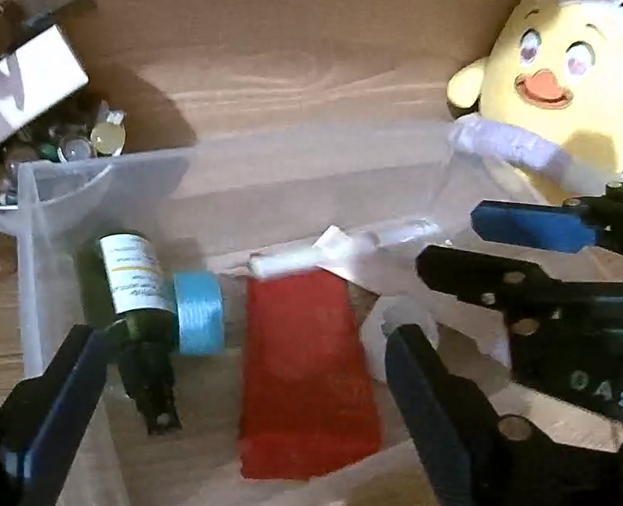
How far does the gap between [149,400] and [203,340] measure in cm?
3.5

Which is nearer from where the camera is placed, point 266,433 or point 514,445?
point 514,445

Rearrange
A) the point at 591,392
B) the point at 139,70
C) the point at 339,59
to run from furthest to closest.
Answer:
1. the point at 339,59
2. the point at 139,70
3. the point at 591,392

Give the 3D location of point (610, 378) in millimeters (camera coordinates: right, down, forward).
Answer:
(77, 33, 102)

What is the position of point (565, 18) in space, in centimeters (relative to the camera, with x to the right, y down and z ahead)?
(19.2, -16.3, 28.1)

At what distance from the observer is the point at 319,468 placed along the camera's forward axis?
178 mm

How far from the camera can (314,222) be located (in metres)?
0.29

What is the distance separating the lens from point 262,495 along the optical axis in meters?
0.18

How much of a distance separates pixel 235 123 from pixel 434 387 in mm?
288

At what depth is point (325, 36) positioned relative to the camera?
0.32m

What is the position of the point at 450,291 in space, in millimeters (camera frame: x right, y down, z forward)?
(53, 15, 176)

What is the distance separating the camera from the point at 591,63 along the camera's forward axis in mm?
275

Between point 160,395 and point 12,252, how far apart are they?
0.14 metres

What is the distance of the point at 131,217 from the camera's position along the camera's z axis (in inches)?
8.73

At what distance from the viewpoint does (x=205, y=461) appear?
0.19m

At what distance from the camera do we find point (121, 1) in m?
0.24

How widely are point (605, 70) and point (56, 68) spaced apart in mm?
344

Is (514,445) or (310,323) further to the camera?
(310,323)

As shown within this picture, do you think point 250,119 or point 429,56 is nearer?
point 250,119

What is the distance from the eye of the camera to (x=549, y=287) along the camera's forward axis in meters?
0.14

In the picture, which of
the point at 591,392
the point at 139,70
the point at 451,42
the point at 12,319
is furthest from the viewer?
the point at 451,42

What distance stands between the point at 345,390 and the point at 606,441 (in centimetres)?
17.6

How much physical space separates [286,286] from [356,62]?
0.20m
